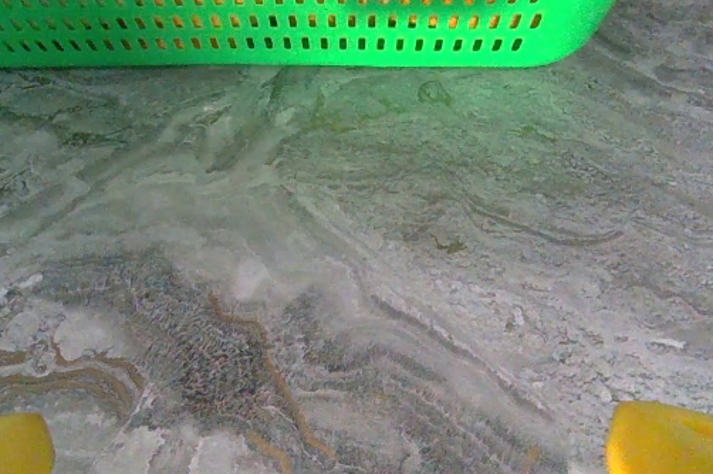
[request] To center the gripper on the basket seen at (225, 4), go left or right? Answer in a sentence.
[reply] To reach the basket seen at (225, 4), the hand has to go left.
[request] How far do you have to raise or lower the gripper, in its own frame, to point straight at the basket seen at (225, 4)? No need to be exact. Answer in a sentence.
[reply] Aligning the fingers with the basket seen at (225, 4), as seen in the wrist camera, takes a vertical move of 59 mm up.
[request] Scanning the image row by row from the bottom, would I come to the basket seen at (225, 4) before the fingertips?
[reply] No.
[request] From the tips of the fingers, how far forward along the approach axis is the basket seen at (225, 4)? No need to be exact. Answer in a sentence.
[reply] The approach-axis offset between the TCP and the basket seen at (225, 4) is 151 mm.
